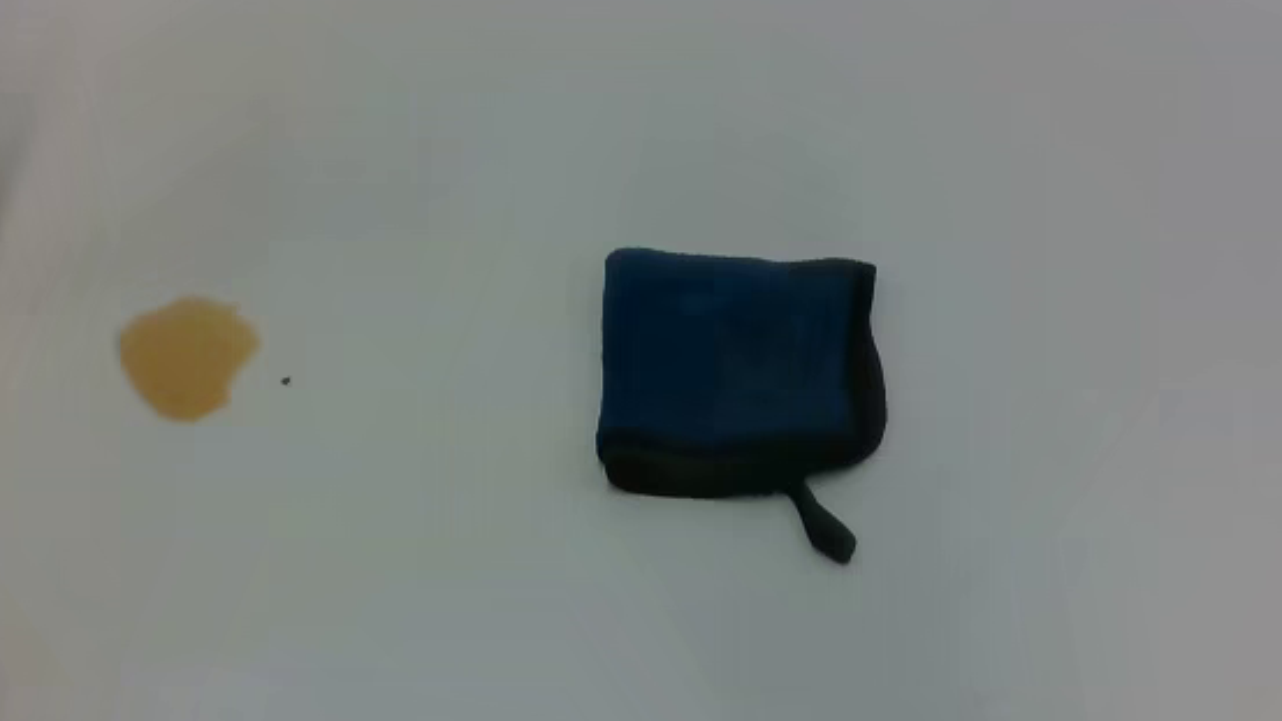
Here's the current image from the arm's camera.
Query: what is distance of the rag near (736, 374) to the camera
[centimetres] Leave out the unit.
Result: 56.8
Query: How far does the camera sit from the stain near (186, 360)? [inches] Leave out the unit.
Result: 24.1
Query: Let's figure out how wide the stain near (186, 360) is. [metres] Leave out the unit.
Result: 0.056
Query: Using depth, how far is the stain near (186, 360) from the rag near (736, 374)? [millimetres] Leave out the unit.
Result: 237
